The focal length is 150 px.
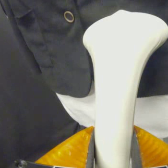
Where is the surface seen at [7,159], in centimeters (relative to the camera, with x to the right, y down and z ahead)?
(-67.2, 72.4, 99.4)

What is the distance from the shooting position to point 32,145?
1165 mm

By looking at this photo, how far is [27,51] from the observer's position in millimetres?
408

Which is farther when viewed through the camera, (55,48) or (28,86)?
(28,86)

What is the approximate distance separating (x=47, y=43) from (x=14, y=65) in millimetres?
774

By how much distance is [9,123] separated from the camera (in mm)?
1016

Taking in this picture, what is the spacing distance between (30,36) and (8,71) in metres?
0.747

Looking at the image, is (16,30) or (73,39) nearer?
(73,39)

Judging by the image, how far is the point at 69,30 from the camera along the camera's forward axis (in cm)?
26.5

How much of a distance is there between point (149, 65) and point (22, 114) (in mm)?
1070

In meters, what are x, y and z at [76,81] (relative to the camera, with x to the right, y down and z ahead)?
(-0.018, -0.006, 0.338)

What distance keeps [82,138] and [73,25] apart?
213mm

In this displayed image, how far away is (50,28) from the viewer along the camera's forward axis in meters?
0.283

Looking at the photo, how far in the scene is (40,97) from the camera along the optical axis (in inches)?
45.71

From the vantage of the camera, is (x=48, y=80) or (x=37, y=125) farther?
(x=37, y=125)

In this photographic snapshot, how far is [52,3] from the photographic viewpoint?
0.795 feet

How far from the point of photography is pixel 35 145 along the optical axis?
118.5 centimetres
